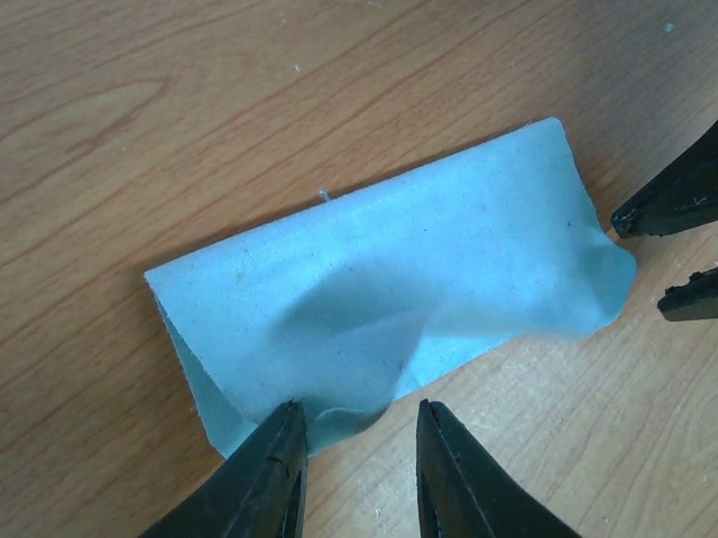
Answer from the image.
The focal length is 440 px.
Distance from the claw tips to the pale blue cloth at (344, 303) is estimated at 0.04 metres.
